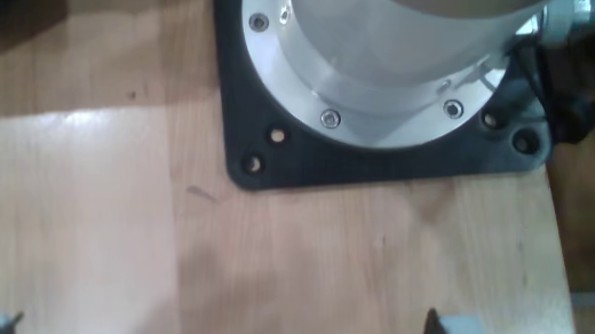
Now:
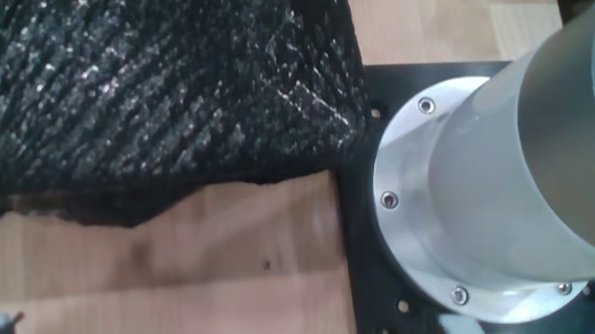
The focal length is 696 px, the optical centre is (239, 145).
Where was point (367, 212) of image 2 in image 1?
[238, 37]
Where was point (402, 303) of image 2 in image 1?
[276, 132]
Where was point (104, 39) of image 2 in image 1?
out of view
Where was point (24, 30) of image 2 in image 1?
out of view
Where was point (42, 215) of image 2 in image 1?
out of view
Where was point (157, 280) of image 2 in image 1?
[14, 111]
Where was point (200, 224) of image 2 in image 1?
[62, 55]
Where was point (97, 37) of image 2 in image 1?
out of view
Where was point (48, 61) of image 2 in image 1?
out of view
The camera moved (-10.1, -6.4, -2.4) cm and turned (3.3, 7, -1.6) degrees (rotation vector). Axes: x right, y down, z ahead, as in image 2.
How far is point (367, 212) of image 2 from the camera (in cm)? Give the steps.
In image 1: (238, 37)
Lens distortion: small
Corrected for the turn = (238, 37) rotated by (-3.3, -7, 1.6) degrees = (155, 76)
Parallax in x = 155 - 367 = -212 px
Pixels from centre = 155 - 239 = -84 px
Depth = (focal length × move right - pixels from centre × move ahead) / parallax = (696 × (-10.1) - (-84) × (-2.4)) / (-212) = (-7029.6 - 201.6) / (-212) = -7231.2 / (-212) = 34.1 cm
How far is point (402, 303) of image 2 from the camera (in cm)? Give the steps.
In image 1: (276, 132)
Lens distortion: small
Corrected for the turn = (276, 132) rotated by (-3.3, -7, 1.6) degrees = (191, 172)
Parallax in x = 191 - 402 = -211 px
Pixels from centre = 191 - 239 = -48 px
Depth = (focal length × move right - pixels from centre × move ahead) / parallax = (696 × (-10.1) - (-48) × (-2.4)) / (-211) = (-7029.6 - 115.2) / (-211) = -7144.8 / (-211) = 33.9 cm
